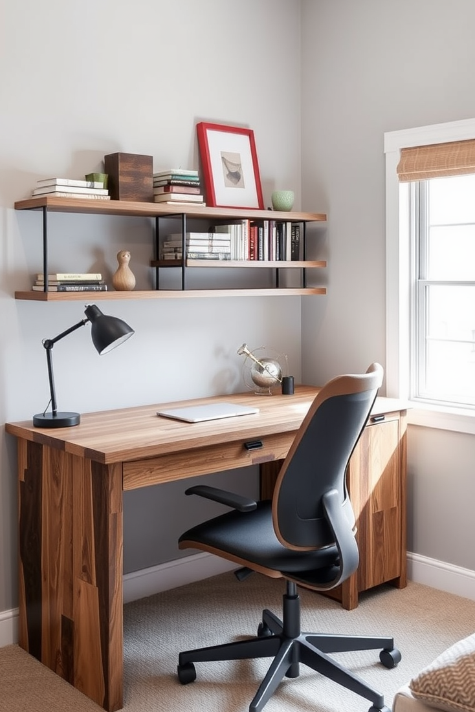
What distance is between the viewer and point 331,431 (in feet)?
7.48

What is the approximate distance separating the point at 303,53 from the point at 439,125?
92cm

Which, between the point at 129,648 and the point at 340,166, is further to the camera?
the point at 340,166

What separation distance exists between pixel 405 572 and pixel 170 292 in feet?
5.08

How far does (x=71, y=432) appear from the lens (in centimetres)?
269

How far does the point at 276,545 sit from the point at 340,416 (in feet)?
1.47

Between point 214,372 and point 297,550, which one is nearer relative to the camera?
point 297,550

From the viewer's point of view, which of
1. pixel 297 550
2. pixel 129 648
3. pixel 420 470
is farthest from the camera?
pixel 420 470

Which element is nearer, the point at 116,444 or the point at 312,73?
the point at 116,444

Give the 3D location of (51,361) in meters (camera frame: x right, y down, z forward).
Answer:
(-0.68, 0.02, 2.90)

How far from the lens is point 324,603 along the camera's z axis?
322cm

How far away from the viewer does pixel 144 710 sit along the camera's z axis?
2465 millimetres

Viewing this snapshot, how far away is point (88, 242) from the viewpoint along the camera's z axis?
3.06 meters

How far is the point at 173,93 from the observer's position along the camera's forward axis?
130 inches

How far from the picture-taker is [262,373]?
3522mm

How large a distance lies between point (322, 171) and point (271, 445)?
4.95 feet

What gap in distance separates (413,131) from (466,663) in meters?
2.42

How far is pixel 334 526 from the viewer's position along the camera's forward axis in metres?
2.31

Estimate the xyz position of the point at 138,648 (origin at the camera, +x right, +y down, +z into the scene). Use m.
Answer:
(-0.35, 1.03, 2.86)

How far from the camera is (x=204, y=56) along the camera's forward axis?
3404 millimetres

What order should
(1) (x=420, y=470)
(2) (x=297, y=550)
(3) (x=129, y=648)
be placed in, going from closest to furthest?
(2) (x=297, y=550) < (3) (x=129, y=648) < (1) (x=420, y=470)

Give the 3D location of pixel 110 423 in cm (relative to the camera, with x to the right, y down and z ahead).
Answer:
(-45, 24, 287)

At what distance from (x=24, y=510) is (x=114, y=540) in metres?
0.56
